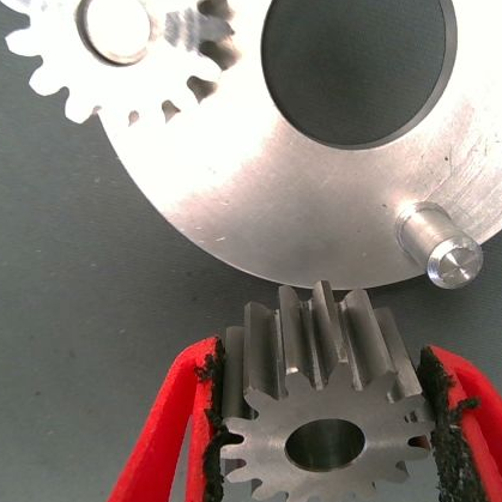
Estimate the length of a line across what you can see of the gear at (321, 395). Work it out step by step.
Physical size ~ 3.5 cm
Opposite edges: (223, 395), (422, 395)
Size in pixels = 422 - 223 = 199 px
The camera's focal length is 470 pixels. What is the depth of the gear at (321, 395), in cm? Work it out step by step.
Depth = focal length * physical size / size in pixels = 470 * 3.5 / 199 = 8.3 cm
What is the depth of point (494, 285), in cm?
15.8
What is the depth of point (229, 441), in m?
0.08
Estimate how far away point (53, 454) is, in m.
0.17
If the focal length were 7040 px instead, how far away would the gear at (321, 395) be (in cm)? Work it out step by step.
Depth = focal length * physical size / size in pixels = 7040 * 3.5 / 199 = 123.8 cm
